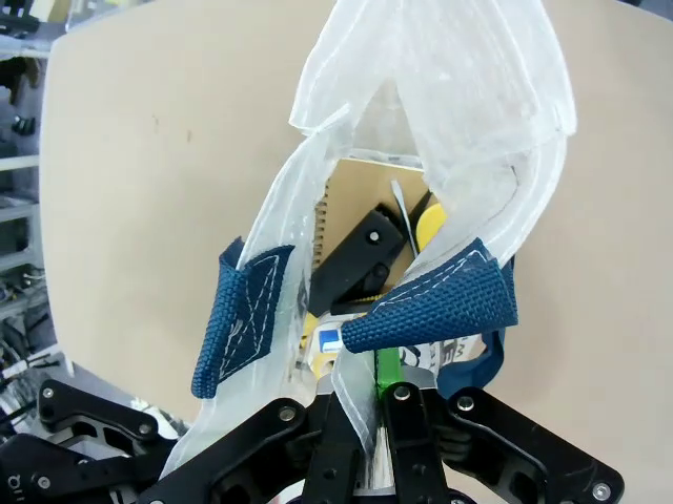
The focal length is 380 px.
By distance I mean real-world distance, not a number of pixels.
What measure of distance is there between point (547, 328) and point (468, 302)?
0.908ft

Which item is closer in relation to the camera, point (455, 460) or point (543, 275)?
point (455, 460)

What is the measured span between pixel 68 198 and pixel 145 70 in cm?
23.3

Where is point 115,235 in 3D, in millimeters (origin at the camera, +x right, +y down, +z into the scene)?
(-297, -32, 450)

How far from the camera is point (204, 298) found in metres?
0.426

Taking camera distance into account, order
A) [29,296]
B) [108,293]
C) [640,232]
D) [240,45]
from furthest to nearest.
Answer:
[29,296]
[108,293]
[240,45]
[640,232]

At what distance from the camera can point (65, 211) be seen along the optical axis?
47.6 centimetres

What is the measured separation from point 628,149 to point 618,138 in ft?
0.048

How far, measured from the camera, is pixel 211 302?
42.4cm

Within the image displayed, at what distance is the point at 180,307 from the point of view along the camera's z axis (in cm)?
43.9

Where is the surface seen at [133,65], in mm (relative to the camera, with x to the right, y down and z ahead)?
(-260, -247, 392)

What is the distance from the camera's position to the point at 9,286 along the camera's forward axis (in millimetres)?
1398

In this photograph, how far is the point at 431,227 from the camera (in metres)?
0.336

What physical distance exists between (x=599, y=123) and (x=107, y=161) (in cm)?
56.6

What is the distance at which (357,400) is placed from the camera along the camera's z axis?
0.334 ft

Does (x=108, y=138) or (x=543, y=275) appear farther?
(x=108, y=138)

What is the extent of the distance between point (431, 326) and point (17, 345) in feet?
7.538

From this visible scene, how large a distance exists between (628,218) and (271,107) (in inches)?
14.37

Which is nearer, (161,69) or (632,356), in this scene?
(632,356)

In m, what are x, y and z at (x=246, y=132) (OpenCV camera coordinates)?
(-0.093, -0.131, 0.370)

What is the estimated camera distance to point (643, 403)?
0.306m

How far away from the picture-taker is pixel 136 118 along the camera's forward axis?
40.5cm

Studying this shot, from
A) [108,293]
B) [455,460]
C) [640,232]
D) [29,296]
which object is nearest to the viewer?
[455,460]
